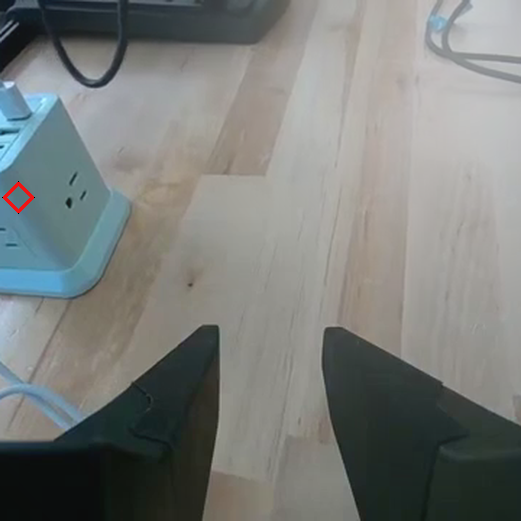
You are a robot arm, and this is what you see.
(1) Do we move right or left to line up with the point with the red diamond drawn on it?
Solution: Left.
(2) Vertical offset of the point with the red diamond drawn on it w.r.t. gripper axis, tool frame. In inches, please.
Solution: Up: 0.4 inches.
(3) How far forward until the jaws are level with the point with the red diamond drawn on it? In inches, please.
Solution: 4.9 inches.
